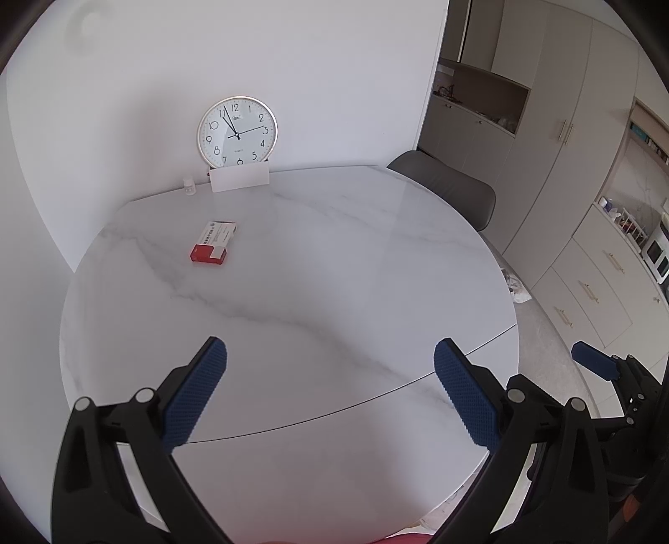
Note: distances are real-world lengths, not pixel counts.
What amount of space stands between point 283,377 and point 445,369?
0.359m

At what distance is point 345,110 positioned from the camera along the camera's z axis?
30.97 inches

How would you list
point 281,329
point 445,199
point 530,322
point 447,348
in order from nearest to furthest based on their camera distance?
point 447,348, point 281,329, point 445,199, point 530,322

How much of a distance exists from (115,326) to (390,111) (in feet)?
3.644

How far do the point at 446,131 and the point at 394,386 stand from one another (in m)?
2.526

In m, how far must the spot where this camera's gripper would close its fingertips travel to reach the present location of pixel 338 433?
0.314

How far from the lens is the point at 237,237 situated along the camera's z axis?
24.39 inches

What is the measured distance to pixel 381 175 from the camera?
931 mm

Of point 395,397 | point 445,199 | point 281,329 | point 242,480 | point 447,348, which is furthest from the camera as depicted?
point 445,199

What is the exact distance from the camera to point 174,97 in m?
0.530

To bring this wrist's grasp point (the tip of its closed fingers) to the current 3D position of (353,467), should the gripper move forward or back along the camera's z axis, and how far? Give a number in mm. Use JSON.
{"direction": "forward", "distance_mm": 185}

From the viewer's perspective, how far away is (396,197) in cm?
83.3

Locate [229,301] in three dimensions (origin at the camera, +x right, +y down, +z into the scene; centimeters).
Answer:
(-20.4, 5.9, 49.7)

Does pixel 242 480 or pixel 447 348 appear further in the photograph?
pixel 242 480

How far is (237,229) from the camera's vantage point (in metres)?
0.643

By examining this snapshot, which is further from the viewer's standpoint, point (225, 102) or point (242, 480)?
point (225, 102)

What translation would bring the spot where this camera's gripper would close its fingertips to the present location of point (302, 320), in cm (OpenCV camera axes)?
(-5.3, 5.7, 35.7)

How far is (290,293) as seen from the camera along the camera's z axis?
1.727 feet

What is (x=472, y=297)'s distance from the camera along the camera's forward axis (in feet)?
1.867

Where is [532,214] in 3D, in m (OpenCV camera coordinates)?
(1.540, -0.438, 1.469)

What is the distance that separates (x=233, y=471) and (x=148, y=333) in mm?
311

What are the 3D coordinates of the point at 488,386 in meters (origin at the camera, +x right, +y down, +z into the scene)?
(0.058, 0.042, 0.074)

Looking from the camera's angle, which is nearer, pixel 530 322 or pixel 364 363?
pixel 364 363

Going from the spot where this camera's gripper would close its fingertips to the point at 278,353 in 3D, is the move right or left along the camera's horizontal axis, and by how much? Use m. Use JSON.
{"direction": "left", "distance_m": 0.090}

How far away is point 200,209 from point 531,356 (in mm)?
1976

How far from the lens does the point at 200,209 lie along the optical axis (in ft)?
2.258

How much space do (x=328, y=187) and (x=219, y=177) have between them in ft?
1.167
